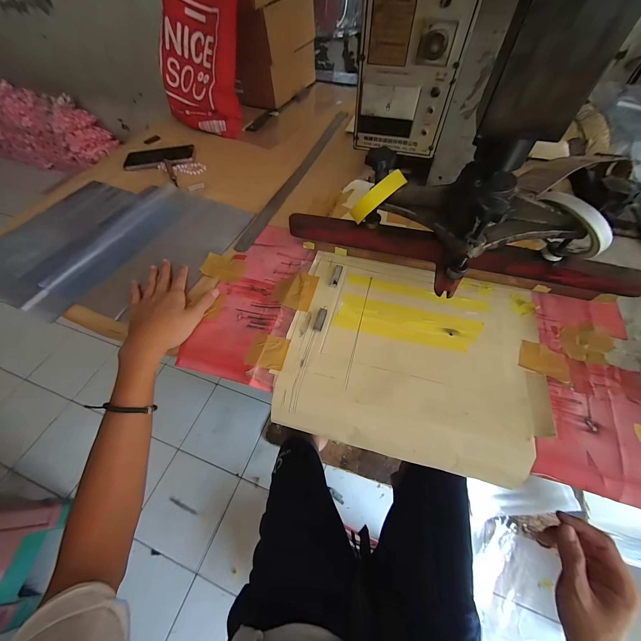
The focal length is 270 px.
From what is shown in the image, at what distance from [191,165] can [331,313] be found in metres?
0.546

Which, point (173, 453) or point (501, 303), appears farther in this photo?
point (173, 453)

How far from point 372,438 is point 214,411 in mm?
1028

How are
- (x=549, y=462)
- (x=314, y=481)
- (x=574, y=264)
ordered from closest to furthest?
(x=549, y=462)
(x=574, y=264)
(x=314, y=481)

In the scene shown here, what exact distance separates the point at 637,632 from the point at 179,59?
2129 millimetres

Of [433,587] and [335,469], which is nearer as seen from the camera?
[433,587]

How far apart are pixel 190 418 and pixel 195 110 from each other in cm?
109.4

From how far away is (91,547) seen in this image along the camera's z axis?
0.287 m

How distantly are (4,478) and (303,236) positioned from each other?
1.649 m

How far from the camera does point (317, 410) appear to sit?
342 mm

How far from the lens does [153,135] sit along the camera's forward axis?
75.6cm

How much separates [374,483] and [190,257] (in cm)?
100.1

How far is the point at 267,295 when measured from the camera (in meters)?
0.426

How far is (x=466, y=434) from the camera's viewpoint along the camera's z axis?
316 millimetres

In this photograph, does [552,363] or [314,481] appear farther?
[314,481]

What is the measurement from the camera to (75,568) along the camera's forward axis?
0.274m

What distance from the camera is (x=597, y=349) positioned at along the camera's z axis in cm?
36.4

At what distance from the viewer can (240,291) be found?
434 mm

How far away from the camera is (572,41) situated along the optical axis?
0.195 meters

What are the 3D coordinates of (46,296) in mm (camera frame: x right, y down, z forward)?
(-433, -38, 426)

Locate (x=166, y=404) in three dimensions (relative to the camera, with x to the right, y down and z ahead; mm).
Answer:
(-629, 344, 1106)

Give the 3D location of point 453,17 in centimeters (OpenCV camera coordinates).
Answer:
(18.2, -41.6, 37.1)

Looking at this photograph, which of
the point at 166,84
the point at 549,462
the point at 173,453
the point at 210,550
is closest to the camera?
the point at 549,462
